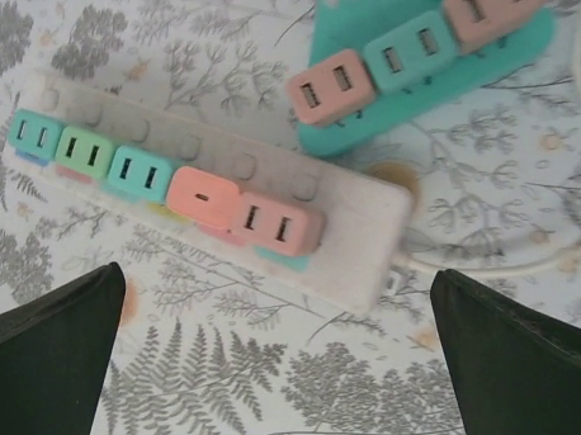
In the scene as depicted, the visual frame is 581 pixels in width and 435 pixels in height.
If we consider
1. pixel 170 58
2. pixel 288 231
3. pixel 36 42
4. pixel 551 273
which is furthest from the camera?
pixel 36 42

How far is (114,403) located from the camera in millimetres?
370

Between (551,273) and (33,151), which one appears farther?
(33,151)

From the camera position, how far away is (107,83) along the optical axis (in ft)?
1.27

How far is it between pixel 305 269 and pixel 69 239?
0.20m

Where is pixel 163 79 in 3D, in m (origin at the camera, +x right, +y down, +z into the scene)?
(-0.095, -0.103, 0.370)

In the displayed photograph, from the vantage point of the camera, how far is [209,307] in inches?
13.76

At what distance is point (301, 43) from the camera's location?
337mm

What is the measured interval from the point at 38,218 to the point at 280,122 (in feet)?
0.72

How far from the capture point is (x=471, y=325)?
119 mm

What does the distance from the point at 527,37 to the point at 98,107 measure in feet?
0.91

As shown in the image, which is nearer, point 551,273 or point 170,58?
point 551,273

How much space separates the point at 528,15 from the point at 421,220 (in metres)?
0.13

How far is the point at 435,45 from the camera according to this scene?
0.23 m

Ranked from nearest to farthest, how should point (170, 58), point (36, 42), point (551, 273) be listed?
point (551, 273) → point (170, 58) → point (36, 42)

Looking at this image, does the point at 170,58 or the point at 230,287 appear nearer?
the point at 230,287

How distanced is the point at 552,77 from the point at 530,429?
0.834ft

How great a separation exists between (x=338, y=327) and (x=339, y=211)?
0.08 metres

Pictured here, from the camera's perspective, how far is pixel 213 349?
1.140ft

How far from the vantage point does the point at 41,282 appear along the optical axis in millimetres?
398

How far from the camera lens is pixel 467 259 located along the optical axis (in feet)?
0.98

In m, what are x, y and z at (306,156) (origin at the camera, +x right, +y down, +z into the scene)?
(0.010, -0.037, 0.303)

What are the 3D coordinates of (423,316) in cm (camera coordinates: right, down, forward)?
(8.1, 6.0, 30.5)
